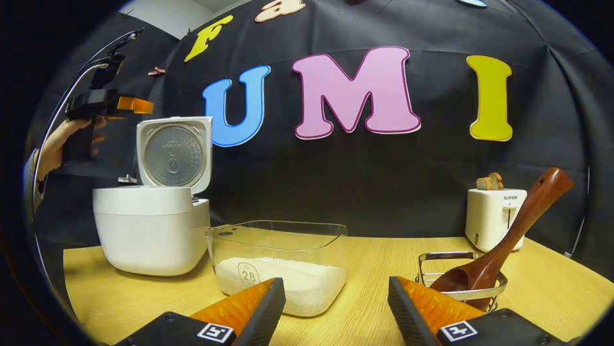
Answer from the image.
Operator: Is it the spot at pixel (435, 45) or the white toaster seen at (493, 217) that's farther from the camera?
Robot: spot at pixel (435, 45)
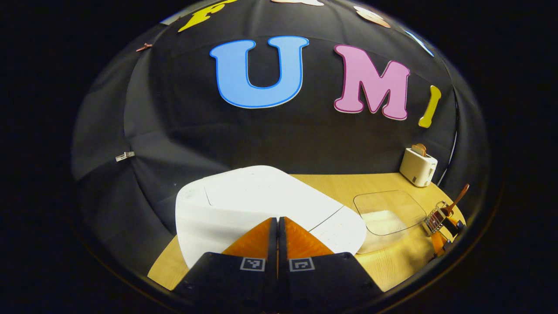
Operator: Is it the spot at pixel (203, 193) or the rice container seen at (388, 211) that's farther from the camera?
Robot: rice container seen at (388, 211)
